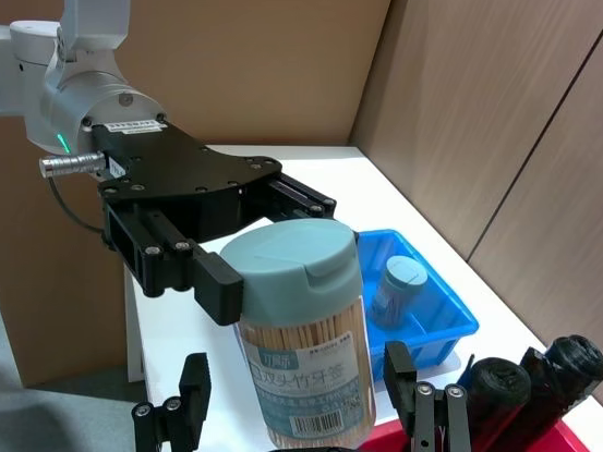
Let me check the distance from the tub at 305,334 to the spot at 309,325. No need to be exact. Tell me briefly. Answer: ~4mm
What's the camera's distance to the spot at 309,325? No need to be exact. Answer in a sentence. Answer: That's 138mm.
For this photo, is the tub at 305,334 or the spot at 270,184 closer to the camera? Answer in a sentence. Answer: The tub at 305,334 is closer.
